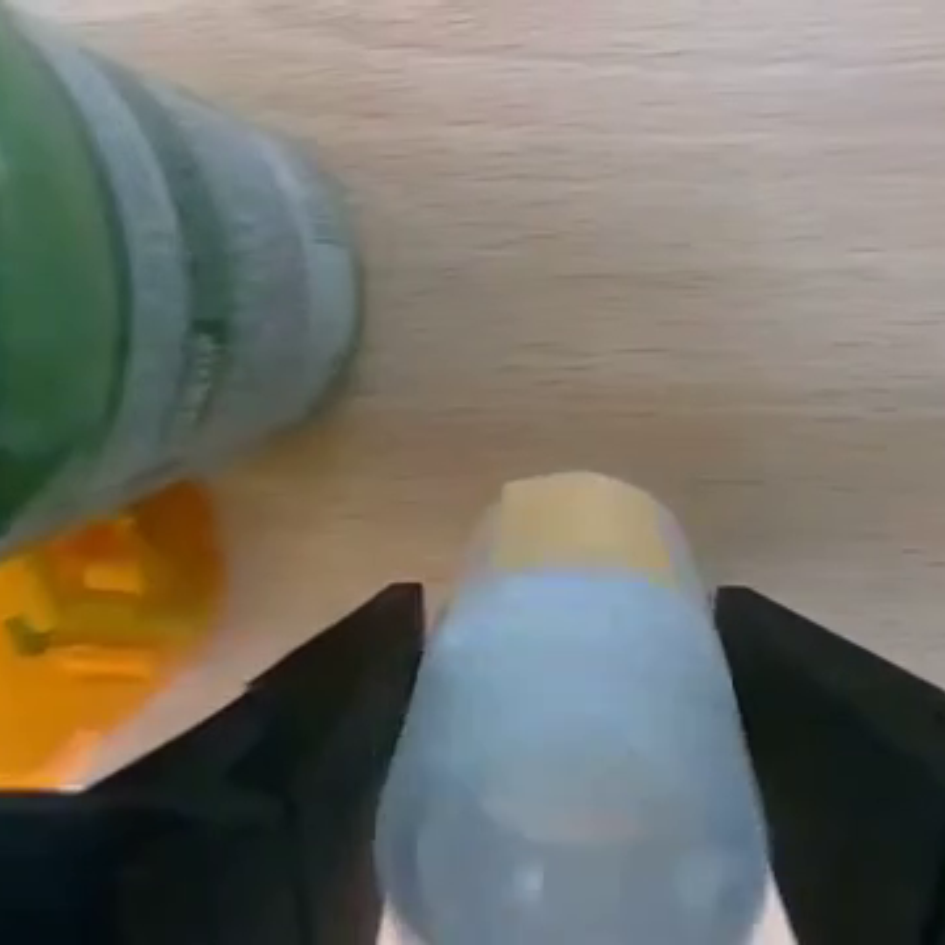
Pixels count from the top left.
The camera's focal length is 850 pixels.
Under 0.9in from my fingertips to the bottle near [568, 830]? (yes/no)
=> No
